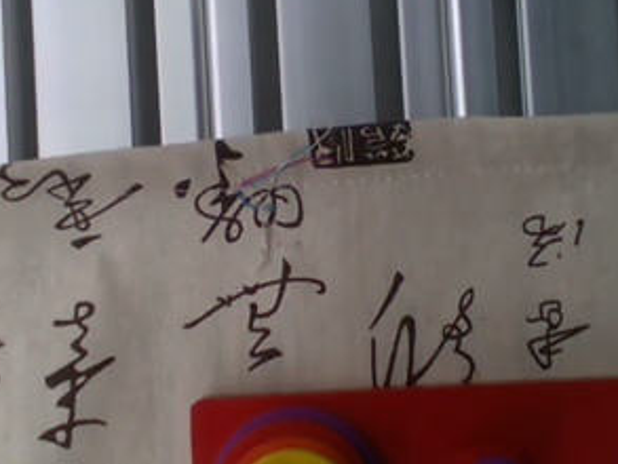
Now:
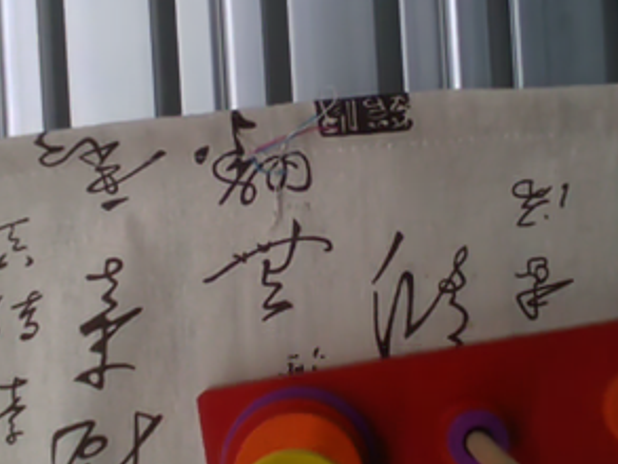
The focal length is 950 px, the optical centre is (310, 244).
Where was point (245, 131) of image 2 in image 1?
[231, 162]
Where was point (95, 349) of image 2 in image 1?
[63, 403]
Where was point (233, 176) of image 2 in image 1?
[217, 211]
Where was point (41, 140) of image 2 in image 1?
[3, 172]
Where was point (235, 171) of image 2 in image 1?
[219, 206]
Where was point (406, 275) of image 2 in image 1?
[406, 319]
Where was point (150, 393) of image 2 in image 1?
[123, 452]
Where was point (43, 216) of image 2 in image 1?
[6, 255]
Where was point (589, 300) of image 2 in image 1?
[607, 347]
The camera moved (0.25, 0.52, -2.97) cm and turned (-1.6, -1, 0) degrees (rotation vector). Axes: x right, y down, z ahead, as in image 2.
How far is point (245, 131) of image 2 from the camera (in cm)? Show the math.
Match in image 1: (231, 162)
Lens distortion: small
Corrected for the turn = (231, 162) rotated by (1.6, 1, 0) degrees = (247, 135)
Parallax in y = 135 − 131 = 4 px, too small to triangulate
Depth by eye ≈ 32.3 cm
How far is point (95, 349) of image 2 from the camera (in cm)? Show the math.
Match in image 1: (63, 403)
Lens distortion: small
Corrected for the turn = (63, 403) rotated by (1.6, 1, 0) degrees = (82, 375)
Parallax in y = 375 − 349 = 26 px
Pixels from centre = 375 − 244 = 131 px
Depth = (focal length × move down − pixels from centre × move ahead) ÷ parallax = (950 × 0.52 − 131 × (-2.97)) ÷ 26 = (494 − (-389.07)) ÷ 26 = 883.07 ÷ 26 = 34.0 cm
